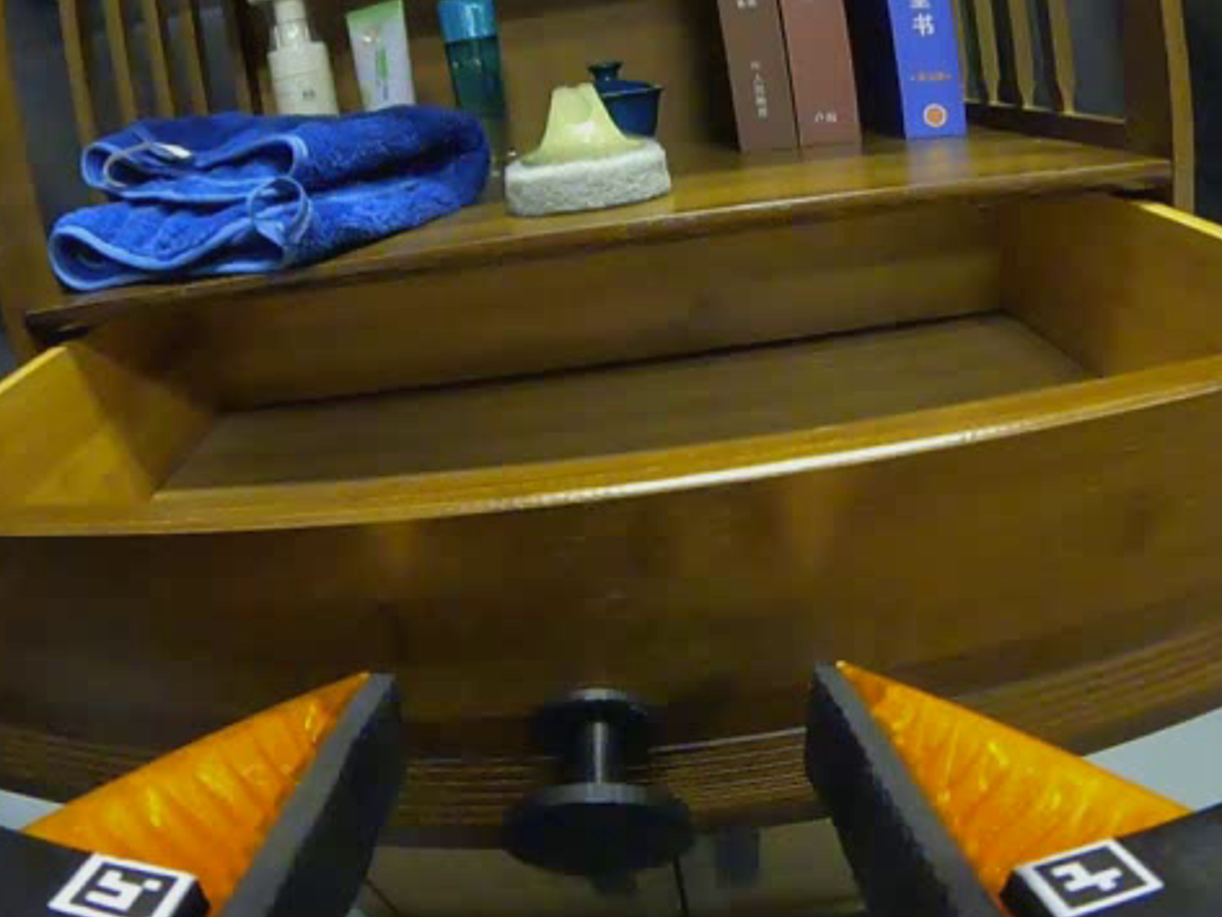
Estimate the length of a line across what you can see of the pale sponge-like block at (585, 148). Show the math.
Real size ≈ 6.0 cm
Edge pixels: (522, 155), (656, 141)
Size in the image = √((656 − 522)² + (155 − 141)²) = 135 px
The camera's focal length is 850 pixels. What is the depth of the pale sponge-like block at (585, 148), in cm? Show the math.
Distance = focal length × real size ÷ size in the image = 850 × 6.0 ÷ 135 = 37.8 cm
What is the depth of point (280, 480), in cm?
40.1
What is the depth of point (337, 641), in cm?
14.5
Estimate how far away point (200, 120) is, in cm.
43.9
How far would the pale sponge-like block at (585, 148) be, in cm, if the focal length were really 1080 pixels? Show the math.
Distance = focal length × real size ÷ size in the image = 1080 × 6.0 ÷ 135 = 48.0 cm
